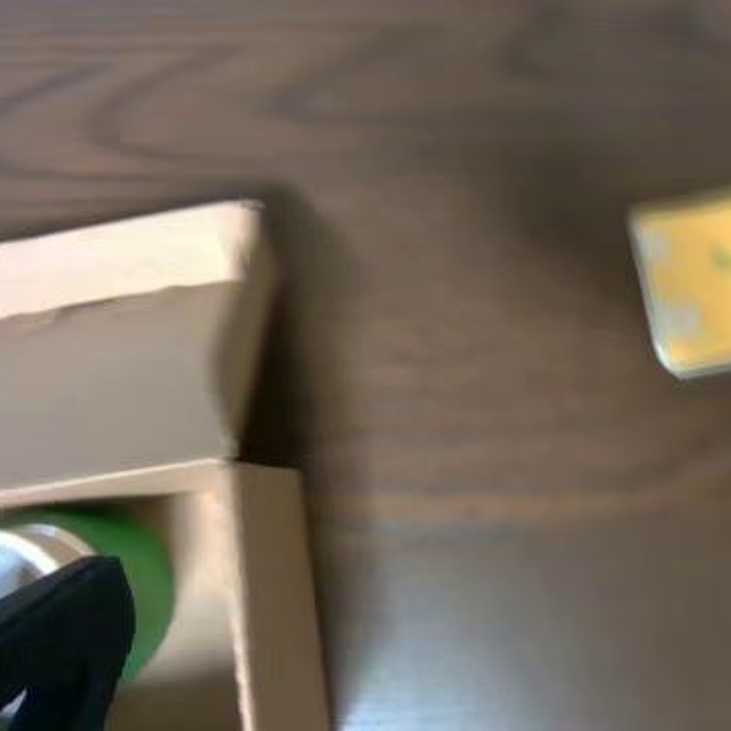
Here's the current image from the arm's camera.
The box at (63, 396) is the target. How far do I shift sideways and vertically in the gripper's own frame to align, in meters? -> Left by 0.164 metres / down by 0.061 metres
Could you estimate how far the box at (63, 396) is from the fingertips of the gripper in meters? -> Approximately 0.251 metres
